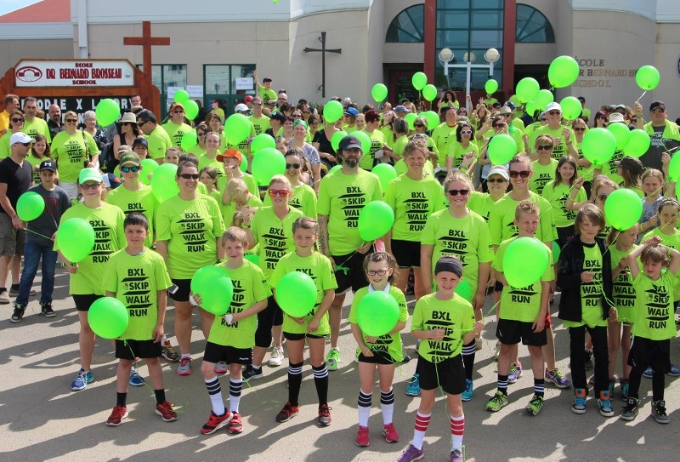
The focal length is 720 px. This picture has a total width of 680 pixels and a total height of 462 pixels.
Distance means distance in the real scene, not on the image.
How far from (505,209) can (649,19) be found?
20095 millimetres

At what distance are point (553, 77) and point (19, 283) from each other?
22.7 feet

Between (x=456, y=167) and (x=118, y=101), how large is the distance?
271 inches

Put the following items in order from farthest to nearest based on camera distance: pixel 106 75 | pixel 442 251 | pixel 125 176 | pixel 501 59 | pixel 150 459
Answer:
pixel 501 59
pixel 106 75
pixel 125 176
pixel 442 251
pixel 150 459

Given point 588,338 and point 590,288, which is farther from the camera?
point 588,338

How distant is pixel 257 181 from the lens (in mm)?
7312

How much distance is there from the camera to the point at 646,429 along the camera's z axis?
538 cm

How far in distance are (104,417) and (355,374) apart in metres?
2.16

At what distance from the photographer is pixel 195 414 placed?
568 cm

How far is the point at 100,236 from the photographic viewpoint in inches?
249

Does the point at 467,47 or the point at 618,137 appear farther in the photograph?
the point at 467,47

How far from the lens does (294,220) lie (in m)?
6.07

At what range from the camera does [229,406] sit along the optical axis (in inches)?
221

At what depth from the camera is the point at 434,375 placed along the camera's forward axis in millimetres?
4961

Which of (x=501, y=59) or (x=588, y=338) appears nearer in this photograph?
(x=588, y=338)

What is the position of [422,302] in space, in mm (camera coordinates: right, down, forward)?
(573, 494, 4988)

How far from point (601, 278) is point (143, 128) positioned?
6.53 meters

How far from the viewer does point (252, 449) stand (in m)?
5.11

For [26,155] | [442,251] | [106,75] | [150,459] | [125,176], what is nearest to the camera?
[150,459]

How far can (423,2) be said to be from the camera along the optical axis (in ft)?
86.6

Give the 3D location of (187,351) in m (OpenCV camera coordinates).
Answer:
(-1.40, 1.11, 6.61)

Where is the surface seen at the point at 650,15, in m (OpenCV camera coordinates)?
(10.02, -6.93, 23.27)

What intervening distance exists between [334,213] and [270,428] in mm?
2033
